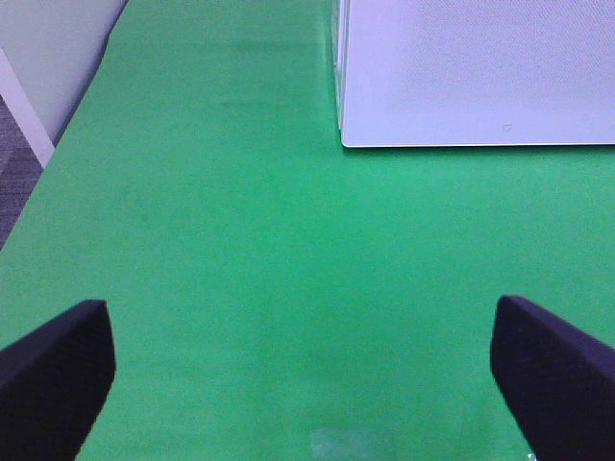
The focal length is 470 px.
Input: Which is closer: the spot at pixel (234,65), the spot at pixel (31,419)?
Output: the spot at pixel (31,419)
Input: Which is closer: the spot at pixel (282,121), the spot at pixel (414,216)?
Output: the spot at pixel (414,216)
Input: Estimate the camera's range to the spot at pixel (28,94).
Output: 549 millimetres
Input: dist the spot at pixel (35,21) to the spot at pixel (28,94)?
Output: 90 millimetres
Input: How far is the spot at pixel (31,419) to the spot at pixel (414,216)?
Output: 426 millimetres
